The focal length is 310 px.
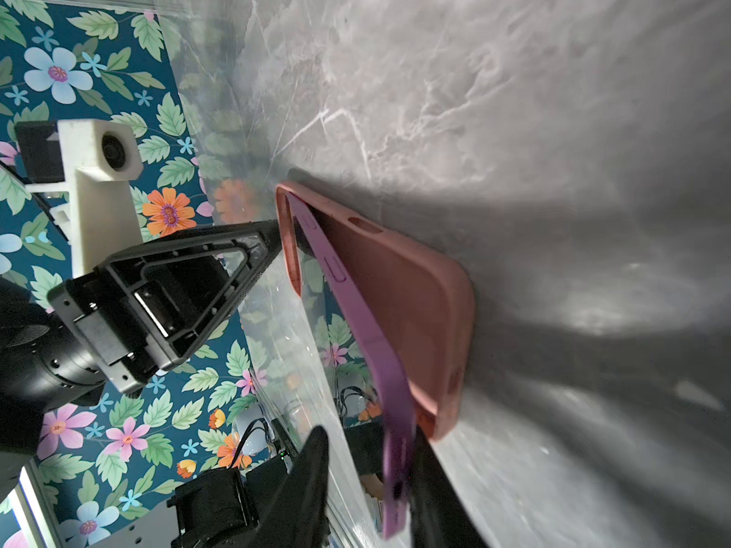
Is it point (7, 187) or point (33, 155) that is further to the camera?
point (7, 187)

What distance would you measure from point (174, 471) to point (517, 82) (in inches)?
33.94

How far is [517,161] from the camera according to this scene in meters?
0.073

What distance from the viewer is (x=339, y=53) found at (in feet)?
0.393

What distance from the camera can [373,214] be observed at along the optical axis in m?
0.129

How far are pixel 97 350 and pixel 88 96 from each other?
641 millimetres

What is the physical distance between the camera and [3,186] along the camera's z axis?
506 mm

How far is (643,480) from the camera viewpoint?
69 mm

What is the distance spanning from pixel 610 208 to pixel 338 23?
0.113m

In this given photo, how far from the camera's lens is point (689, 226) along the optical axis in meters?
0.052

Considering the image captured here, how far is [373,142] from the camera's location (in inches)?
4.58

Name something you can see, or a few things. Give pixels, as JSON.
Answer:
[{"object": "pink phone case", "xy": [417, 293]}]

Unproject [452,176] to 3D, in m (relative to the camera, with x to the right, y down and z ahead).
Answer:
(0.026, -0.027, 0.090)

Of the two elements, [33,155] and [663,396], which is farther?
[33,155]

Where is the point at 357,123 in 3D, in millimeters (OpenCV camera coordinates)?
(-3, -57, 122)

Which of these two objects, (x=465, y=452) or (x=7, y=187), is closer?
(x=465, y=452)

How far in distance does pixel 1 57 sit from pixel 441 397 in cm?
82.5

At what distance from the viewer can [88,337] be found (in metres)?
0.157
